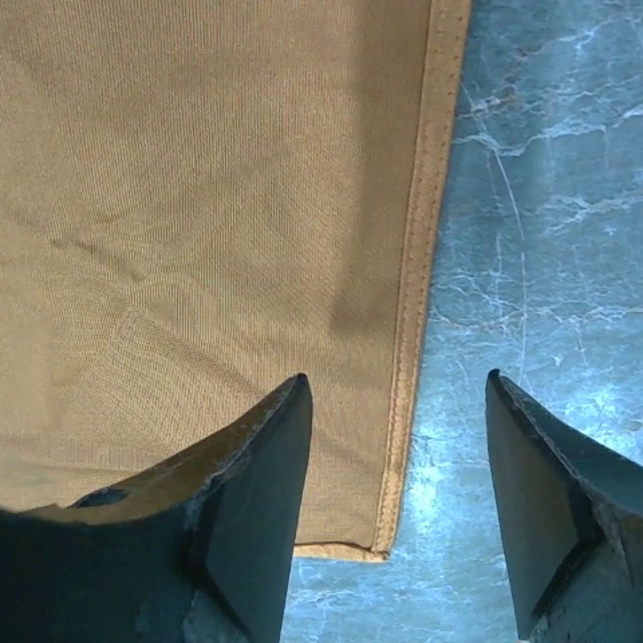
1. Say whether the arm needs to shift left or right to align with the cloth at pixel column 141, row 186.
Easy: left.
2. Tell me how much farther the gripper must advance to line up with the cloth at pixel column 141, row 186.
37 mm.
